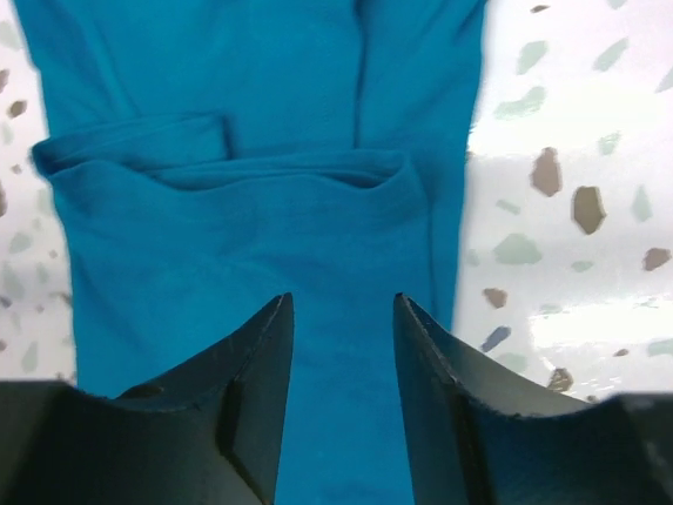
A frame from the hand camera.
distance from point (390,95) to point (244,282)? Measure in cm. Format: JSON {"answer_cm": 11.7}
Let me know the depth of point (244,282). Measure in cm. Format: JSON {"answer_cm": 24.1}
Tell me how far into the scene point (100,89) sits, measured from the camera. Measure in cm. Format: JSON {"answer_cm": 25.0}
